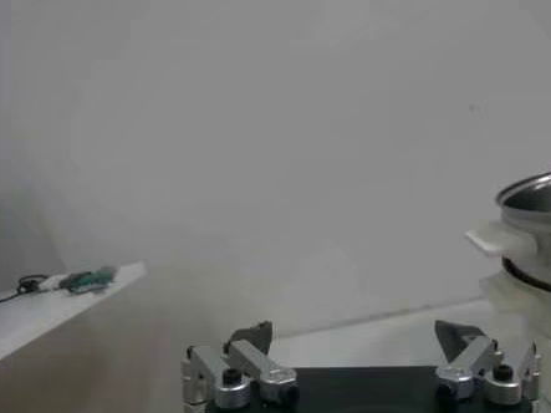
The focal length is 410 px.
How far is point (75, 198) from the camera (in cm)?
75.0
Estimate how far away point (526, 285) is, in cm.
38.3
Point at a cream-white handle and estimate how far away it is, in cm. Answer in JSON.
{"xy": [499, 240], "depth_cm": 39.3}
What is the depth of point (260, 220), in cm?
73.7
